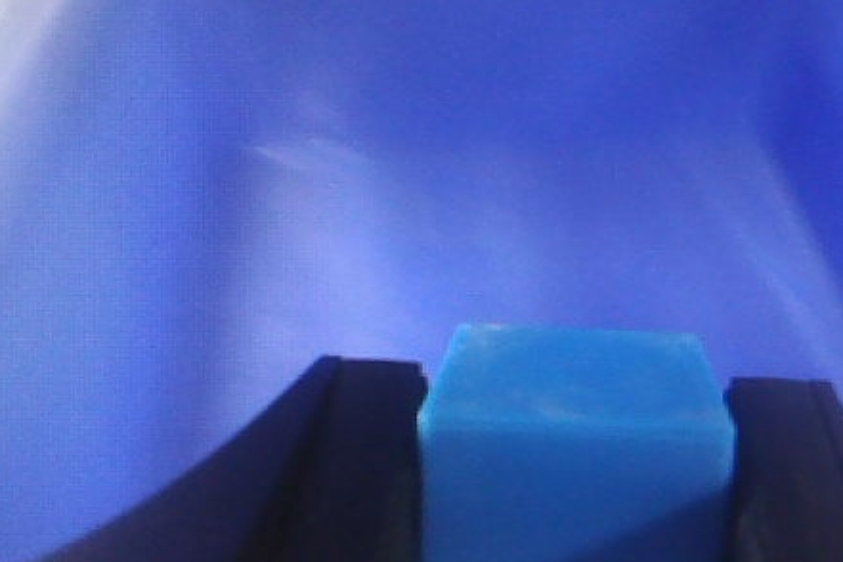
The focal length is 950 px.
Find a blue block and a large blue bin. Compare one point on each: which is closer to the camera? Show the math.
Blue block: pixel (580, 448), depth ≈ 9.9 cm
Large blue bin: pixel (379, 94), depth ≈ 48.4 cm
Comparison: 9.9 < 48.4
Closer: blue block
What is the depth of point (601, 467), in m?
0.100
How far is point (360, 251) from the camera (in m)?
0.453
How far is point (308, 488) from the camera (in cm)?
8.7
